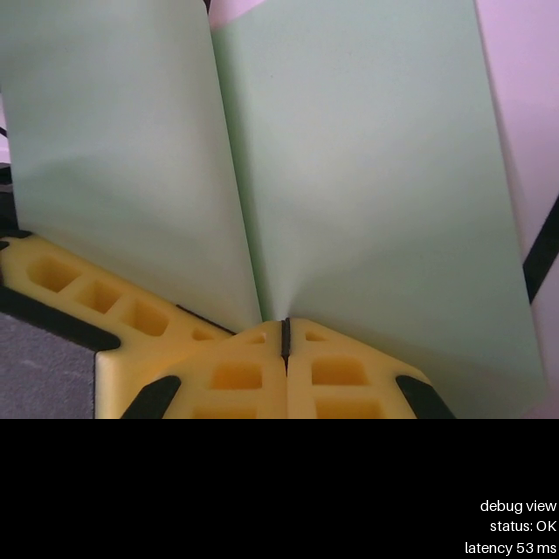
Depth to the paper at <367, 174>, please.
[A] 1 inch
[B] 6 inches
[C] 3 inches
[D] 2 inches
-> C
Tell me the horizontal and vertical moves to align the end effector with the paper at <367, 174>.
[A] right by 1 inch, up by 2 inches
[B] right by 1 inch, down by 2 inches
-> A
